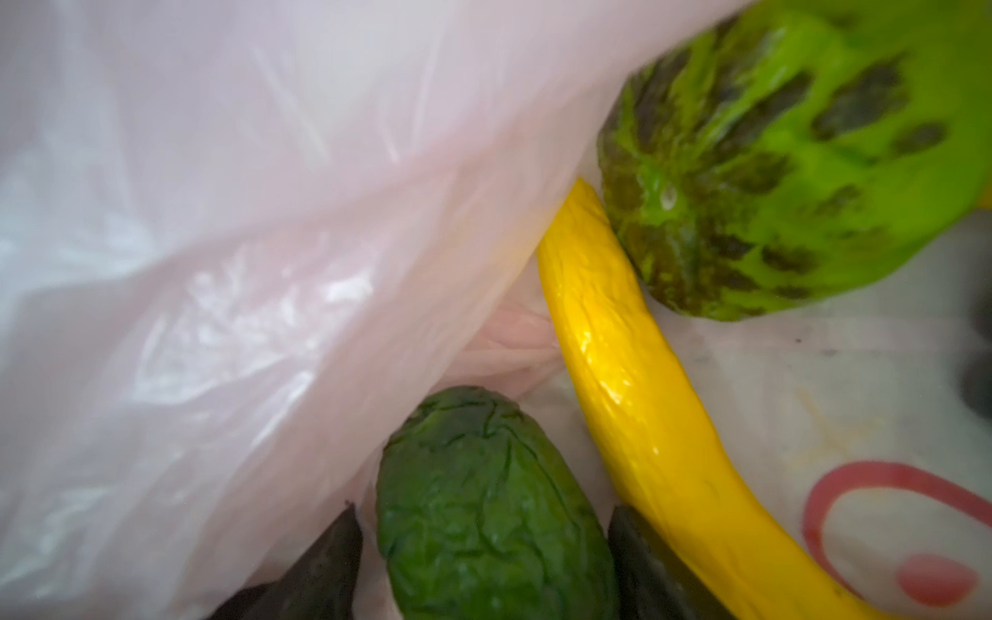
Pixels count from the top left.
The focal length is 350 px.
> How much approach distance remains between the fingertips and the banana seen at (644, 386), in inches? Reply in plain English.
The forward offset of the banana seen at (644, 386) from the gripper's fingertips along the tool axis is 0.3 inches.
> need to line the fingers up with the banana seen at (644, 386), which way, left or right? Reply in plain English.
In the photo, the banana seen at (644, 386) is found to the right of the gripper.
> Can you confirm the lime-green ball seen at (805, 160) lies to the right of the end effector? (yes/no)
yes
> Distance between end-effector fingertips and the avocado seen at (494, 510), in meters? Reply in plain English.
The avocado seen at (494, 510) is located 0.027 meters from the end effector's fingertips.
